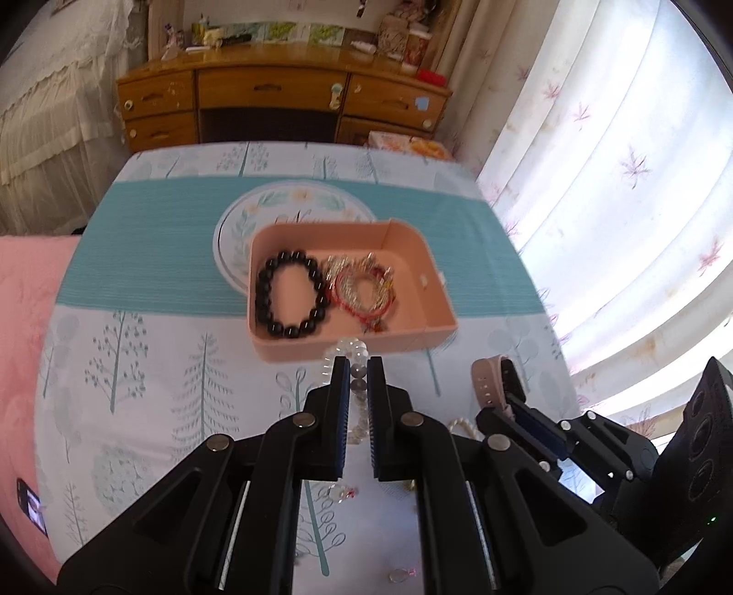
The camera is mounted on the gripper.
Input: How far away from the viewer does the smooth matt pink plastic tray seen at (412, 301) sit?
Output: ~298 mm.
Input: How far away does the spot at pixel (245, 232) sit from the point where this was shot?
Output: ~307 mm.
Input: For the spot at pixel (277, 390) and the spot at pixel (234, 102), whose distance to the camera is larger?
Output: The spot at pixel (234, 102).
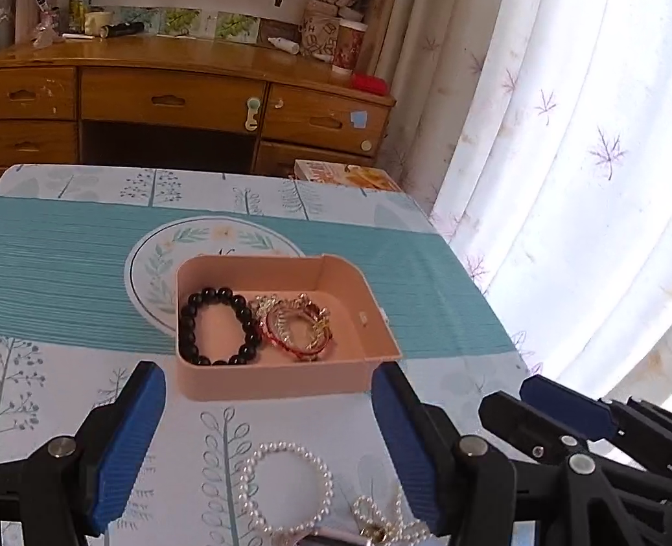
Input: How far away from the viewer does the patterned tablecloth seen at (34, 273) sit?
Output: ~320 mm.
Input: How far away does the spot at pixel (333, 511) sit from the point where this was shot?
Output: ~251 mm.
Input: For the spot at pixel (14, 444) and the spot at pixel (584, 207), whose distance to the camera is larger?
Output: The spot at pixel (584, 207).
